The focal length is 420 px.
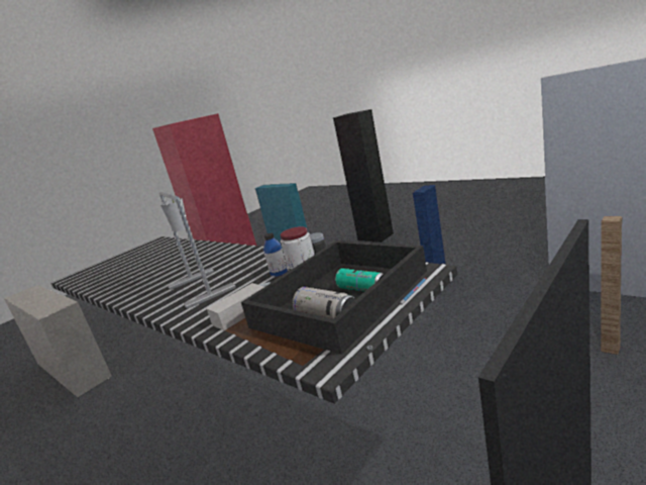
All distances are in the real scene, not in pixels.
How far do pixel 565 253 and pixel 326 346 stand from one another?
1.642 feet

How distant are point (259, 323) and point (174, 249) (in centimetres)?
106.4

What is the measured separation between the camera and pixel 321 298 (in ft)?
3.185

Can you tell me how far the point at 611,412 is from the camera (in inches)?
66.79

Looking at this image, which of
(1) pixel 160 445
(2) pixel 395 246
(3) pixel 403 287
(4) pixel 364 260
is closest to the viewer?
(3) pixel 403 287

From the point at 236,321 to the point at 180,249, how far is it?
46.8cm

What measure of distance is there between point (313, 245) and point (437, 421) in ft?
3.575

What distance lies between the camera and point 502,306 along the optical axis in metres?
2.578

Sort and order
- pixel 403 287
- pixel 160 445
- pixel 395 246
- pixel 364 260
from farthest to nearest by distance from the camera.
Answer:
pixel 160 445
pixel 364 260
pixel 395 246
pixel 403 287

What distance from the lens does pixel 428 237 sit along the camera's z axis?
2821 mm

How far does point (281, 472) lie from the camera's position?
1777 millimetres

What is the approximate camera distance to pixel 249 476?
1793mm

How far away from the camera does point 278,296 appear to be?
1120 millimetres

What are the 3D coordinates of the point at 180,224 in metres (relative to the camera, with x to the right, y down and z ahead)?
(-0.441, -0.055, 1.296)

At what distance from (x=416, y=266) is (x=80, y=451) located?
2119 millimetres

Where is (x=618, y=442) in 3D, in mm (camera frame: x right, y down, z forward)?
(1105, 746, 1570)

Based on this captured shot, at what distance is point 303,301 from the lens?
3.277 feet

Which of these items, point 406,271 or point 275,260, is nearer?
point 406,271

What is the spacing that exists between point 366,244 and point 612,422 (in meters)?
1.303

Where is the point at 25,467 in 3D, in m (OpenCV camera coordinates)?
(-1.529, 1.155, 2.157)

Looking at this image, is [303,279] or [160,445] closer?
[303,279]

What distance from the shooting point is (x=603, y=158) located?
2219 mm

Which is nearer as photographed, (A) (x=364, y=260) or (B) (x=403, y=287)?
(B) (x=403, y=287)
